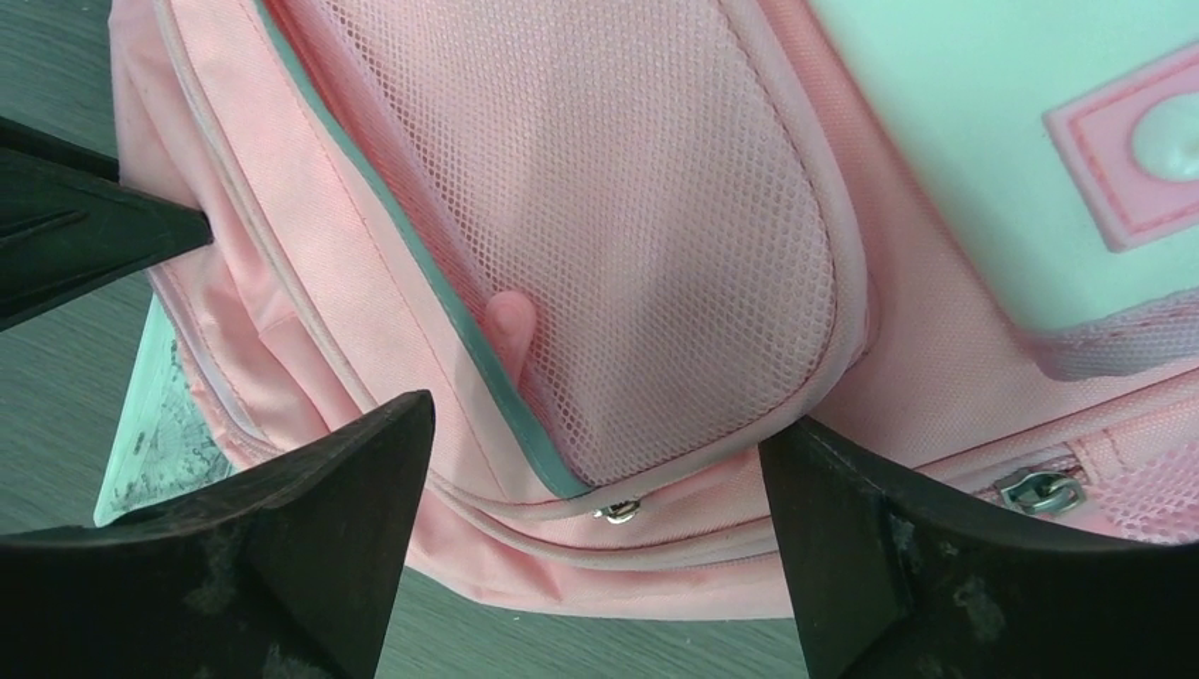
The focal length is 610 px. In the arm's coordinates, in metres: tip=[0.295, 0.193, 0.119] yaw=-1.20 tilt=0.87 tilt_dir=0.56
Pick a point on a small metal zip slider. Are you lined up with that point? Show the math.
Small metal zip slider: pixel (1042, 494)
Where the gripper would land if it went straight down: (590, 410)
Error right in the picture ~ 0.101 m
Error up in the picture ~ -0.014 m
Picture right, in the arm's axes = (cos(yaw), sin(yaw)) = (cos(-1.20), sin(-1.20)) = (0.362, -0.932)
Picture up, in the arm's axes = (-sin(yaw), cos(yaw)) = (0.932, 0.362)
Move = error right * picture right + error up * picture up = 0.101 * (0.362, -0.932) + (-0.014) * (0.932, 0.362) = (0.024, -0.099) m
New position = tip + move = (0.295, 0.193) + (0.024, -0.099) = (0.319, 0.094) m
Length of the move = sqrt(0.024**2 + (-0.099)**2) = 0.102 m
Lined up (within 0.02 m)? 0.102 >= 0.02, so no
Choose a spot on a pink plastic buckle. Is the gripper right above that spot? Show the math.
Pink plastic buckle: pixel (1138, 194)
Where the gripper would land if it went straight down: (590, 410)
Error right in the picture ~ 0.101 m
Error up in the picture ~ 0.044 m
Picture right, in the arm's axes = (cos(yaw), sin(yaw)) = (cos(-1.20), sin(-1.20)) = (0.362, -0.932)
Picture up, in the arm's axes = (-sin(yaw), cos(yaw)) = (0.932, 0.362)
Move = error right * picture right + error up * picture up = 0.101 * (0.362, -0.932) + 0.044 * (0.932, 0.362) = (0.078, -0.078) m
New position = tip + move = (0.295, 0.193) + (0.078, -0.078) = (0.373, 0.115) m
Length of the move = sqrt(0.078**2 + (-0.078)**2) = 0.110 m
Lined up (within 0.02 m)? 0.110 >= 0.02, so no
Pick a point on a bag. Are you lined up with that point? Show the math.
Bag: pixel (593, 215)
Where the gripper would land if it went straight down: (590, 410)
Error right in the picture ~ 0.004 m
Error up in the picture ~ 0.044 m
Picture right, in the arm's axes = (cos(yaw), sin(yaw)) = (cos(-1.20), sin(-1.20)) = (0.362, -0.932)
Picture up, in the arm's axes = (-sin(yaw), cos(yaw)) = (0.932, 0.362)
Move = error right * picture right + error up * picture up = 0.004 * (0.362, -0.932) + 0.044 * (0.932, 0.362) = (0.042, 0.012) m
New position = tip + move = (0.295, 0.193) + (0.042, 0.012) = (0.337, 0.205) m
Length of the move = sqrt(0.042**2 + 0.012**2) = 0.044 m
Lined up (within 0.02 m)? 0.044 >= 0.02, so no
